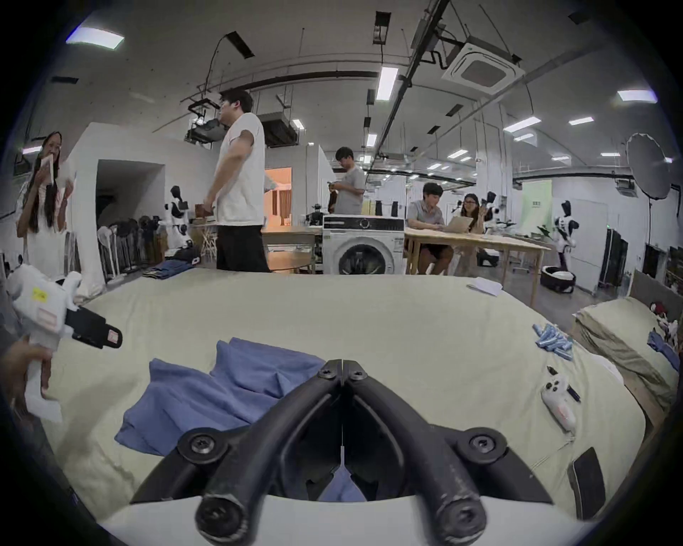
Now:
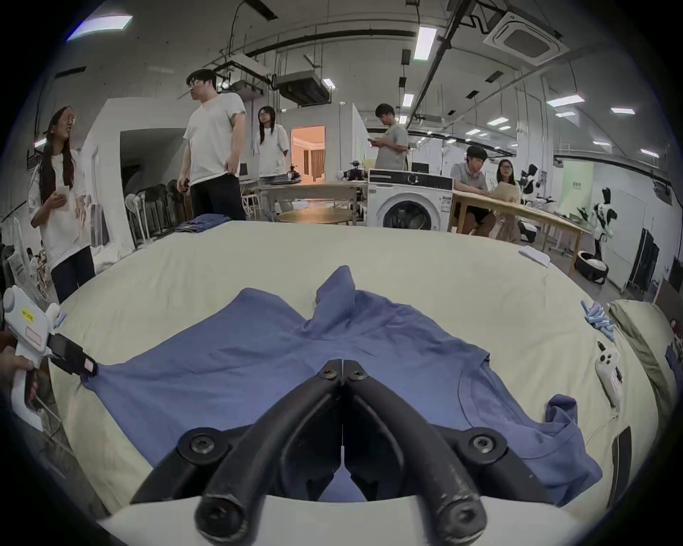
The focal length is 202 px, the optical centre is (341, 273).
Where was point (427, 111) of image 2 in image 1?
[390, 150]
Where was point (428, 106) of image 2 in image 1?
[391, 144]
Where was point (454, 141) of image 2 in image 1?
[416, 176]
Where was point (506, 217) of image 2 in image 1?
[463, 249]
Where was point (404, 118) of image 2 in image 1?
[369, 158]
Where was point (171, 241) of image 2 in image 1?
[138, 287]
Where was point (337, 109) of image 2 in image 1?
[304, 151]
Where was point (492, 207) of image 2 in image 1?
[448, 242]
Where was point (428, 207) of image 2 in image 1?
[381, 249]
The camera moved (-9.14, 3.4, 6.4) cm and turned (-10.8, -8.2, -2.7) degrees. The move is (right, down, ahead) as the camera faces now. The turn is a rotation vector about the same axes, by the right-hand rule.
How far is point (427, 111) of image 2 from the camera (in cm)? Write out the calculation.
In image 1: (390, 150)
Lens distortion: too large to triangulate
Estimated depth ≈ 577.6 cm
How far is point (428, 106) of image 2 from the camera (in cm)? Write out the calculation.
In image 1: (391, 144)
Lens distortion: too large to triangulate
Estimated depth ≈ 560.8 cm
